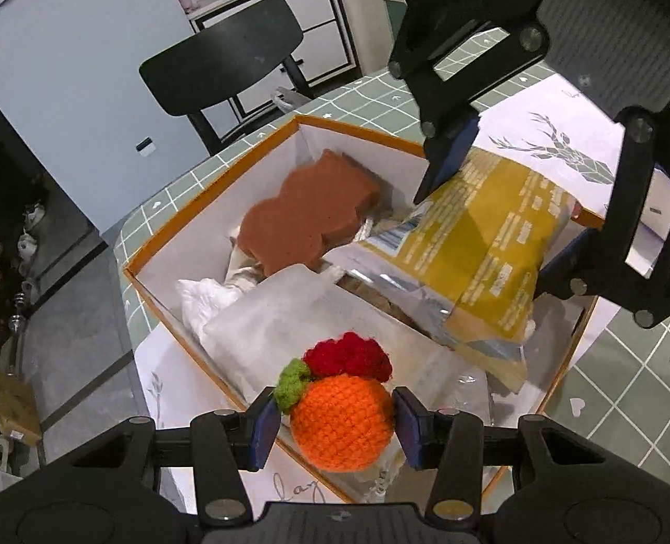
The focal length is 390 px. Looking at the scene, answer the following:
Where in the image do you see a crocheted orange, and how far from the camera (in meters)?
[343,421], 0.131 meters

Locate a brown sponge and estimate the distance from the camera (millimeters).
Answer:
(305, 217), 316 millimeters

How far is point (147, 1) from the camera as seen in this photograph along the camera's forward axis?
1.23 m

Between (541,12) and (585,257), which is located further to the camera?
(585,257)

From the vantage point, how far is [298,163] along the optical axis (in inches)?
14.84

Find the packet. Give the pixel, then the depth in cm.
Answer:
(474,248), 14.4 cm

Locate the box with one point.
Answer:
[159, 298]

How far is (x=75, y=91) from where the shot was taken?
1314 mm

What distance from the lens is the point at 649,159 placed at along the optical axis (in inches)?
3.01

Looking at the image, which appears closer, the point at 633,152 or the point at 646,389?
the point at 633,152

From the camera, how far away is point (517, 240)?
145 mm

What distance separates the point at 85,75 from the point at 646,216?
1920mm

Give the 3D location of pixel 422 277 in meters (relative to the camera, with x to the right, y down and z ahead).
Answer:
(0.032, 0.002, 0.142)

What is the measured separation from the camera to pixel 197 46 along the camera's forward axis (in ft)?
2.49

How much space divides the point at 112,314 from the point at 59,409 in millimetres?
502

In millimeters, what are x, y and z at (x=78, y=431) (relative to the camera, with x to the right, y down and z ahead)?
(-1034, 610, 1207)

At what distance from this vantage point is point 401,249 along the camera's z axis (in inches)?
5.85

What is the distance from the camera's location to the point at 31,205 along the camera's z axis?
2.47m

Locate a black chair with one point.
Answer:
(222, 56)

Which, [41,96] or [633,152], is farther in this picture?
[41,96]

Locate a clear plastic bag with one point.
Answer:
(276, 321)

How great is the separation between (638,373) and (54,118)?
2.03 metres

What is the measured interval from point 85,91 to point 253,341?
1.76 metres
